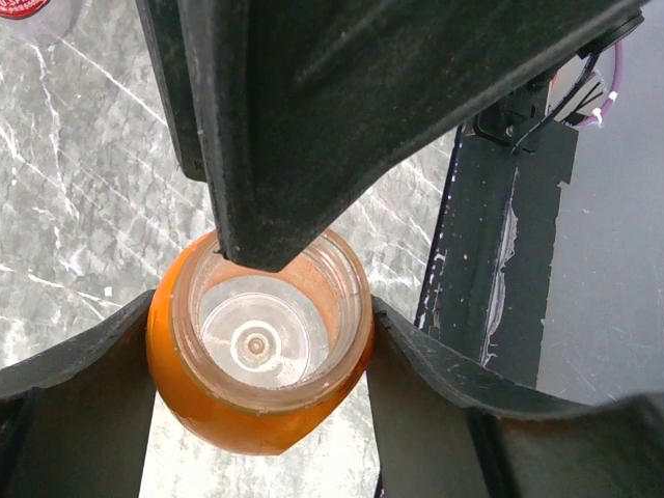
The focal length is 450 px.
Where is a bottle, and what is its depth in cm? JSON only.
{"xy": [259, 339], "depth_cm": 12.4}
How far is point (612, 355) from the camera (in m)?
0.417
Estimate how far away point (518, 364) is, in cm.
39.7
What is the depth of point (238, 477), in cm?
34.3
